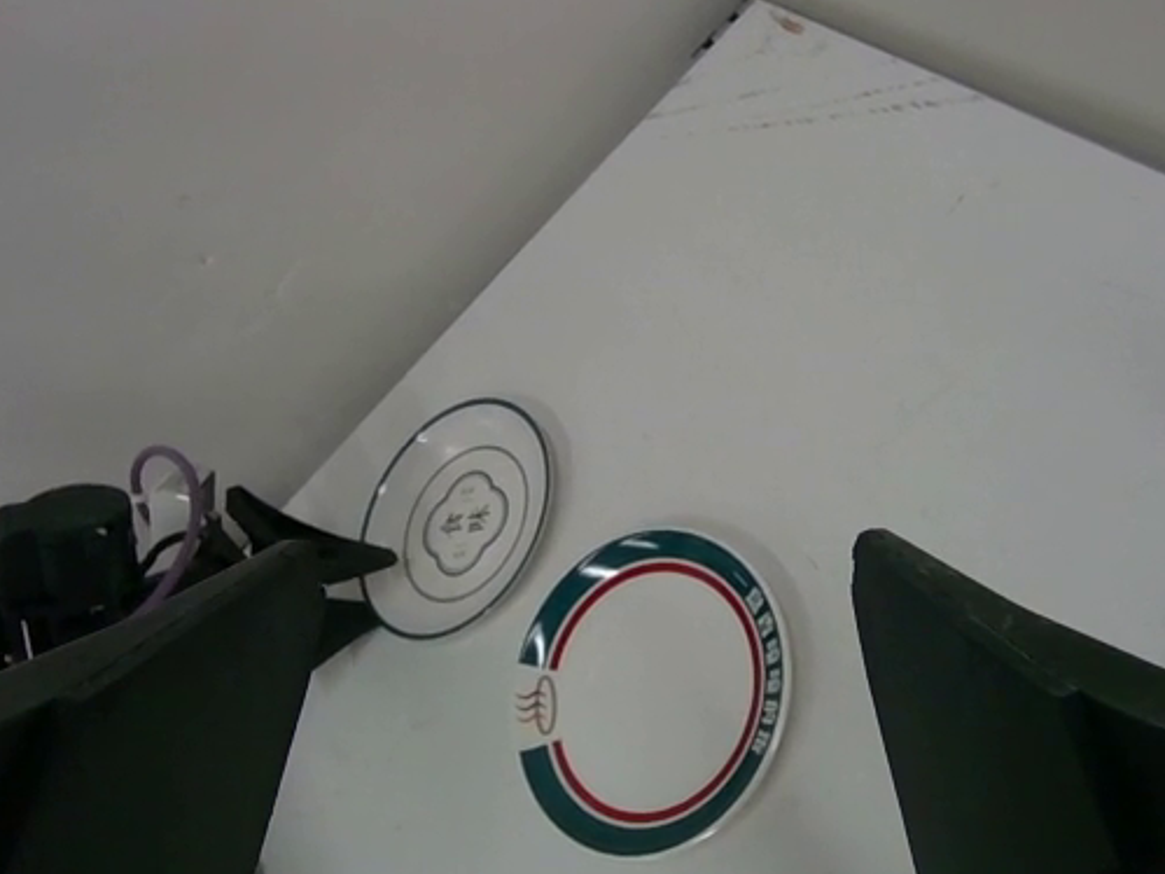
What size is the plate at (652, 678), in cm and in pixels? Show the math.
Physical size ≈ 17.6 cm
Opposite edges: (652, 531), (652, 854)
Apparent size = 854 - 531 = 323 px
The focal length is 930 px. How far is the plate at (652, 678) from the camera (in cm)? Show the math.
Distance from the camera = focal length * physical size / apparent size = 930 * 17.6 / 323 = 50.7 cm
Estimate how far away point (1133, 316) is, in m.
0.45
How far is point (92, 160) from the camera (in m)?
0.63
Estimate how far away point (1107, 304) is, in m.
0.46
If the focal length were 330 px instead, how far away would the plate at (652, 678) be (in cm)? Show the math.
Distance from the camera = focal length * physical size / apparent size = 330 * 17.6 / 323 = 18.0 cm
